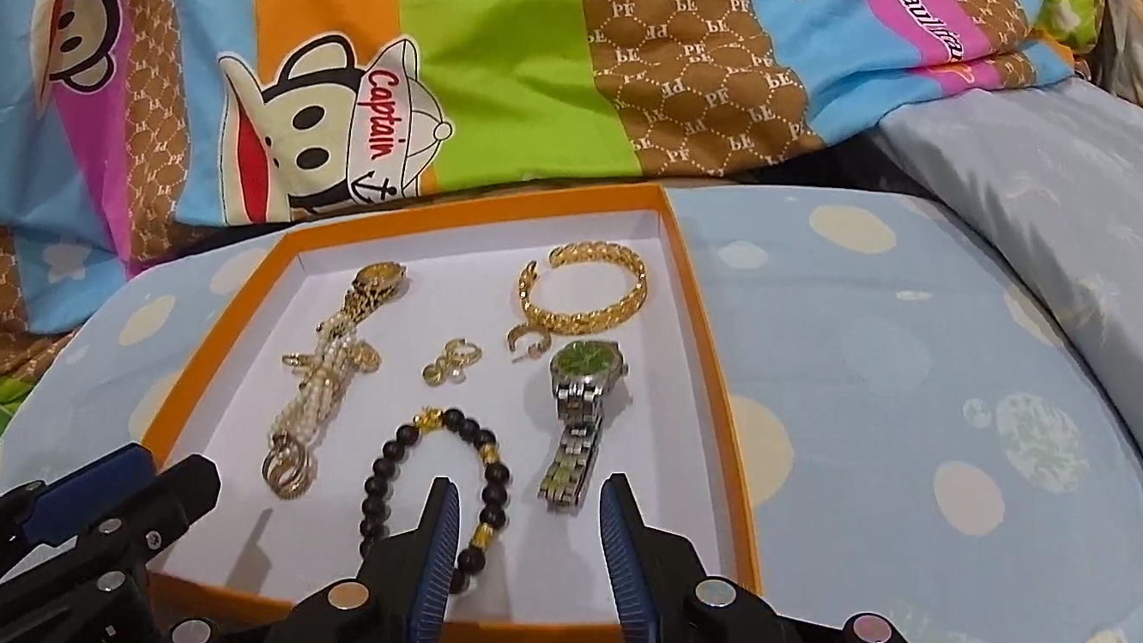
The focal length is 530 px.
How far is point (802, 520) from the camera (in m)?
0.139
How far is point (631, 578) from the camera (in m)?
0.087
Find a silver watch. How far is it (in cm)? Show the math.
Location: (583, 373)
Opposite edges: (542, 498), (598, 340)
Size in the image = √((598 − 542)² + (498 − 340)²) = 168 px
True size ≈ 5.6 cm
Distance from the camera = focal length × true size / size in the image = 530 × 5.6 / 168 = 17.7 cm
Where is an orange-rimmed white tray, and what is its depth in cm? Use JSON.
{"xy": [541, 602], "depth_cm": 13.7}
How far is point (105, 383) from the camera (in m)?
0.257
